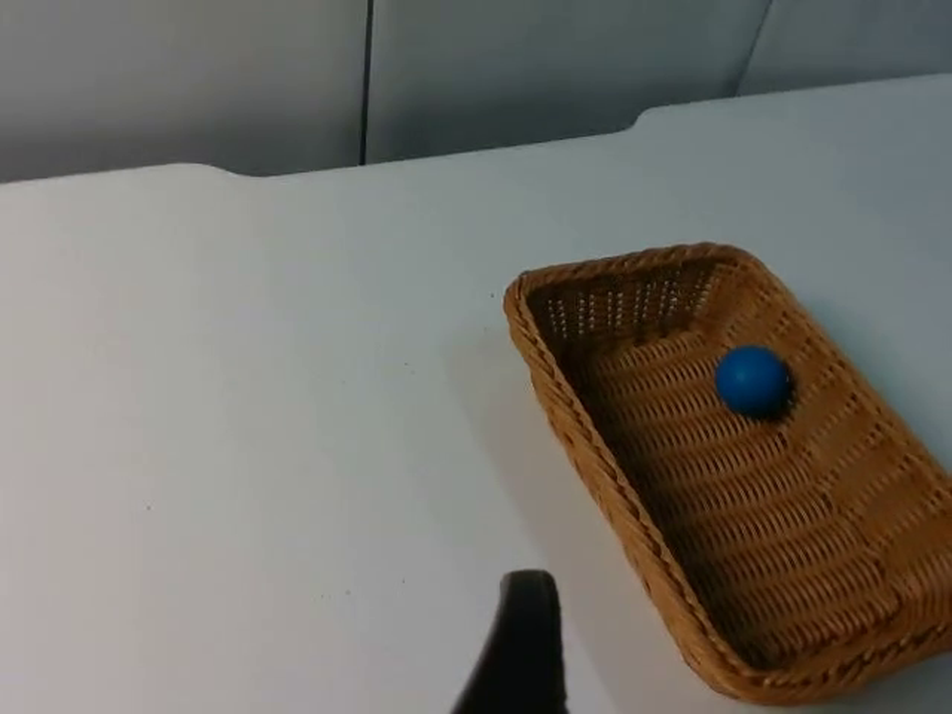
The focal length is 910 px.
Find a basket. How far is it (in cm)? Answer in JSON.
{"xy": [604, 475], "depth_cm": 49.2}
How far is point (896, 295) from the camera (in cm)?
73.1
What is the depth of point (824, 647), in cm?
50.0
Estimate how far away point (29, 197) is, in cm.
66.1
